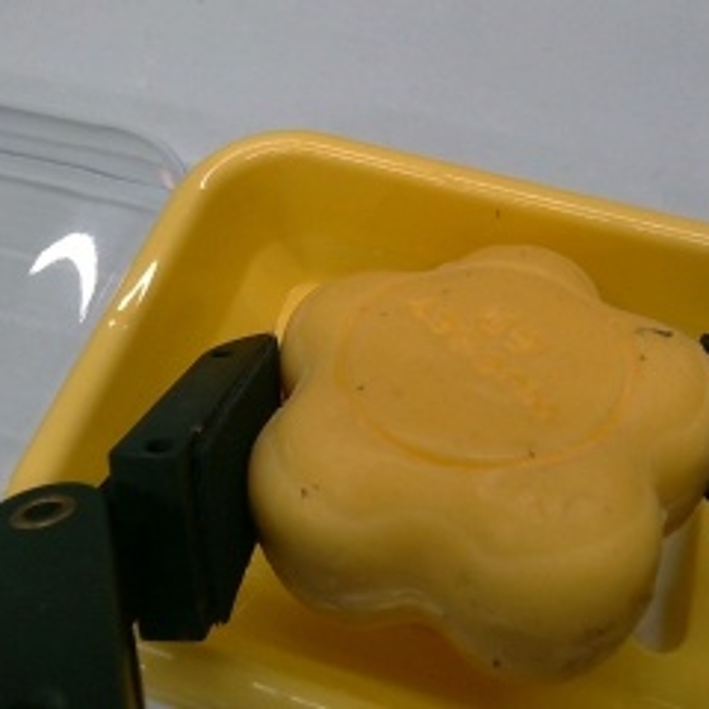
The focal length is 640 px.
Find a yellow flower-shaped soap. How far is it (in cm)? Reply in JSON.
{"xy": [485, 429], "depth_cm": 6.9}
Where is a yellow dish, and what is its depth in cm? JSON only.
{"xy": [545, 208], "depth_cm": 11.0}
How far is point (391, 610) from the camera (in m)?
0.071
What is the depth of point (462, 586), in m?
0.065
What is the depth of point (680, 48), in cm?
17.7
